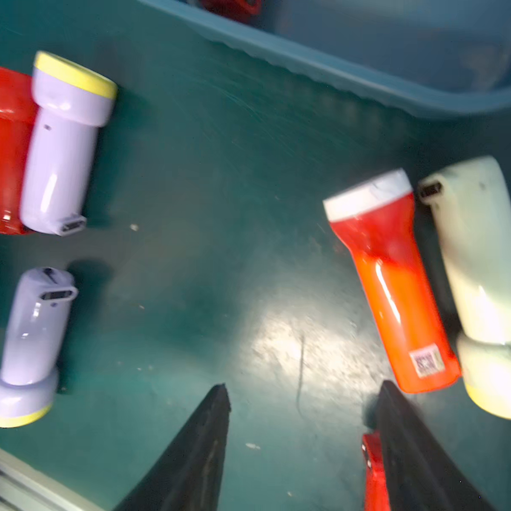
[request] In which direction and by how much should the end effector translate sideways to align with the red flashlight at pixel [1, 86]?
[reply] 213 mm to the left
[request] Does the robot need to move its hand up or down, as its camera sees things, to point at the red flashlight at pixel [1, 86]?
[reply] up
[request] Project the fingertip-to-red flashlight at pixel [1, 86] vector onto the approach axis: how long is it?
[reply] 164 mm
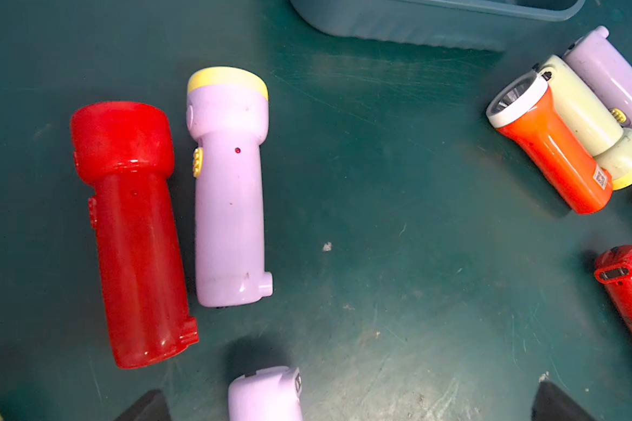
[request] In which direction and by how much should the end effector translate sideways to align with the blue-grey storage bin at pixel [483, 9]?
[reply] 87 mm to the right
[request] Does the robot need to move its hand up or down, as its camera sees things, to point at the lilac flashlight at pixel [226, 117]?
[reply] up
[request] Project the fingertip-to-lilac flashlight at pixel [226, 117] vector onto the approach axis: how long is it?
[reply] 119 mm
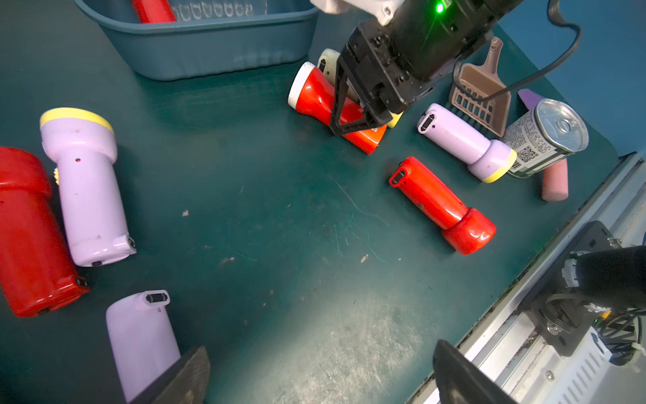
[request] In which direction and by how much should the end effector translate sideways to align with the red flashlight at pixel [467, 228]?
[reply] 154 mm to the right
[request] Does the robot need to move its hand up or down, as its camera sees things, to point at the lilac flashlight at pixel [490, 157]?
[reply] up
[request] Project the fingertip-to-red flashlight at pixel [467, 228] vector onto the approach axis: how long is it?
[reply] 139 mm
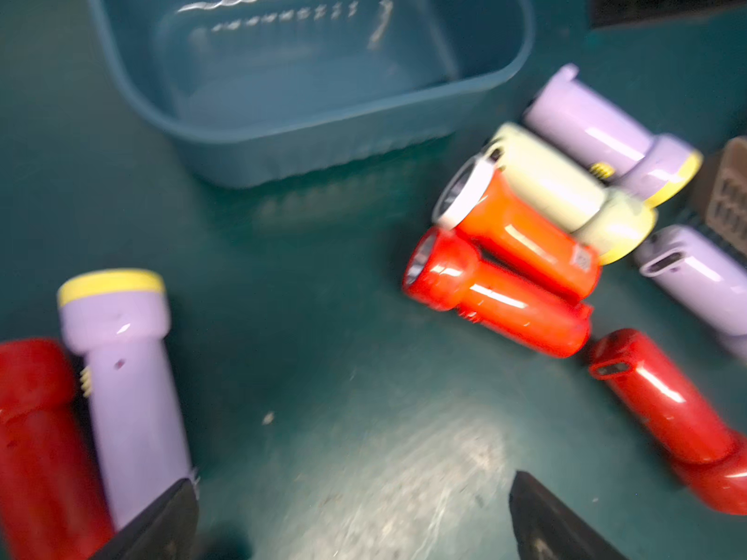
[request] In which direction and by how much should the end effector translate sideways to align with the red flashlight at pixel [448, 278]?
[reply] 56 mm to the right
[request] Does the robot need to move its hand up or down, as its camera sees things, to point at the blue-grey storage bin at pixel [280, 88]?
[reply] up
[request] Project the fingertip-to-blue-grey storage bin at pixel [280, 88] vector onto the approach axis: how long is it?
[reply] 206 mm
